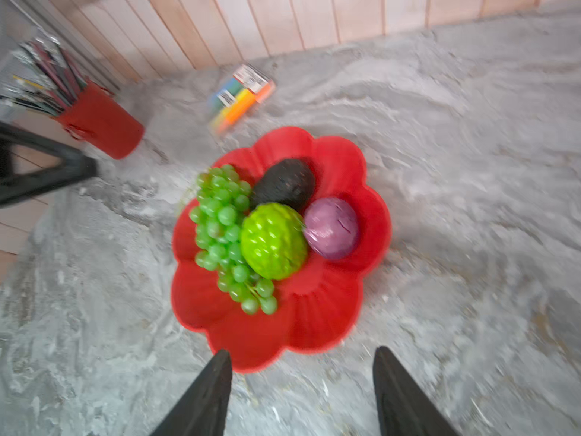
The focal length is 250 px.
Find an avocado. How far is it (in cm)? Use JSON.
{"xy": [285, 185], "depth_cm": 28.6}
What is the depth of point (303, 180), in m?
0.284
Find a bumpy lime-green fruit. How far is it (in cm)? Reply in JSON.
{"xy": [273, 238], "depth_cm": 25.0}
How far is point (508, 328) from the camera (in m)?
0.214
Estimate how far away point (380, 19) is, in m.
0.406
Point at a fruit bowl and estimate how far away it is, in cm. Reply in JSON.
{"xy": [320, 295], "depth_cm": 26.9}
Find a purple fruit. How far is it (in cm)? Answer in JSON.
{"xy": [330, 216], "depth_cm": 24.5}
